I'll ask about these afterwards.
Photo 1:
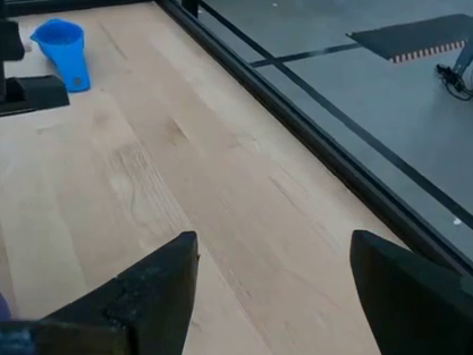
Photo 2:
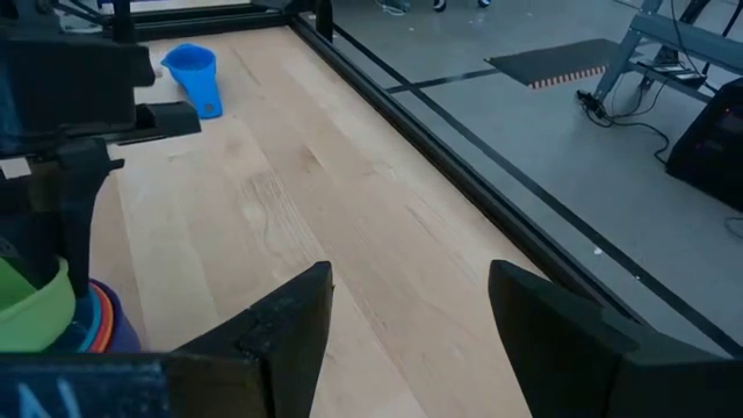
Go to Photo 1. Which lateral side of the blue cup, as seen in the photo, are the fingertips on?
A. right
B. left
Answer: A.
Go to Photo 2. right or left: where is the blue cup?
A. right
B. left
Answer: B.
